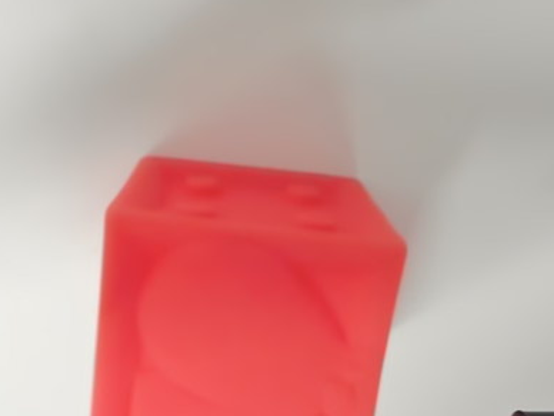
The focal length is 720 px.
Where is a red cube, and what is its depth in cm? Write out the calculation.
Location: (253, 279)
Endpoints: (101, 310), (386, 339)
Span in the image = √((386 - 101)² + (339 - 310)²) = 286 px
True span ≈ 5.3 cm
Distance from the camera = focal length · true span / span in the image = 720 · 5.3 / 286 = 13.3 cm
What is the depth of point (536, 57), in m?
0.167
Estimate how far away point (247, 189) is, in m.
0.154
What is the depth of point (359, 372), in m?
0.136
